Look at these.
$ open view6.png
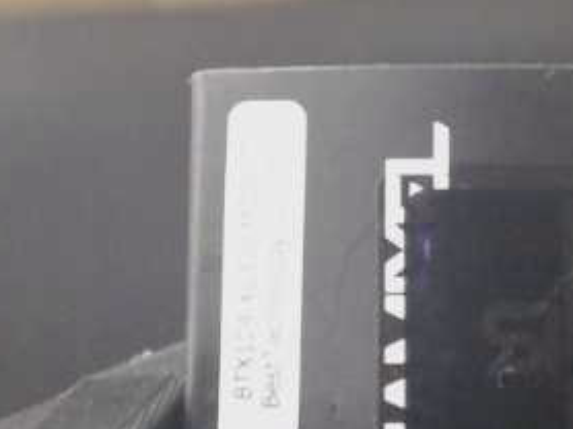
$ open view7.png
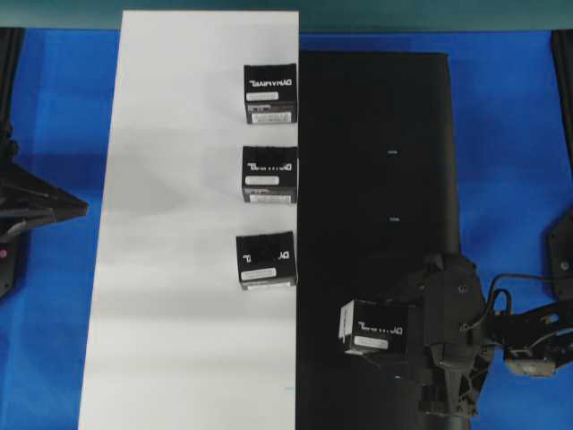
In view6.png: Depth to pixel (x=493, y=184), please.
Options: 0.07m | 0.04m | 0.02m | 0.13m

0.13m

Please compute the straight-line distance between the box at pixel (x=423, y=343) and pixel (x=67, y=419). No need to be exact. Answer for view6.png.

0.04m.

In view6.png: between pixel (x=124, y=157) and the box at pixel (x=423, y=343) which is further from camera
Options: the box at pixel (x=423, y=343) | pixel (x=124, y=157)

pixel (x=124, y=157)

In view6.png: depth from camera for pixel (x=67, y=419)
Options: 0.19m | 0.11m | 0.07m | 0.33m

0.11m

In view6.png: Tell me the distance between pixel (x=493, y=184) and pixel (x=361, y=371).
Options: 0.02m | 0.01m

0.02m

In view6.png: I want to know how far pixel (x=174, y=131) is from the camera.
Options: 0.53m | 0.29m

0.29m

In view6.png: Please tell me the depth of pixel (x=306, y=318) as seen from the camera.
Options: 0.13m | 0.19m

0.13m

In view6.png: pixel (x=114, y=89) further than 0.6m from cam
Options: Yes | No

No

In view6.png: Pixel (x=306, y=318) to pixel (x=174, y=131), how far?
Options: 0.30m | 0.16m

0.16m

